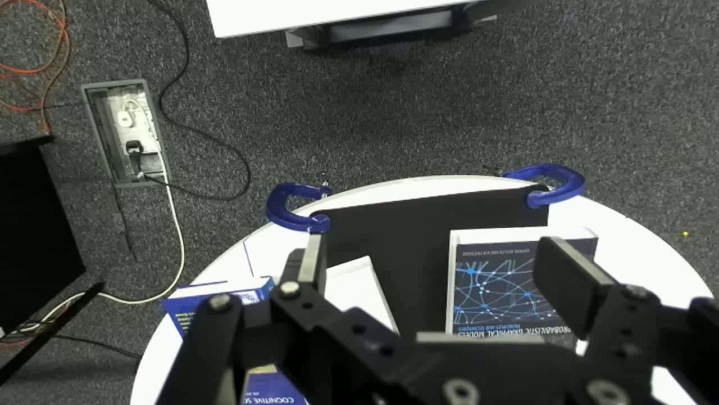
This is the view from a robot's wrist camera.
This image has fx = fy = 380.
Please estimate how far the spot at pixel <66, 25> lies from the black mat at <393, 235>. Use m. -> 1.20
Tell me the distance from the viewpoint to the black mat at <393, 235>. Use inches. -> 24
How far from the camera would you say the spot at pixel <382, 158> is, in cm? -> 129
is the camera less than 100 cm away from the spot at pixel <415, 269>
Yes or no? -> Yes.
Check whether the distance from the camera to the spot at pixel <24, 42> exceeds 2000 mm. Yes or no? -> No.
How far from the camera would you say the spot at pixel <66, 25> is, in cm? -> 114
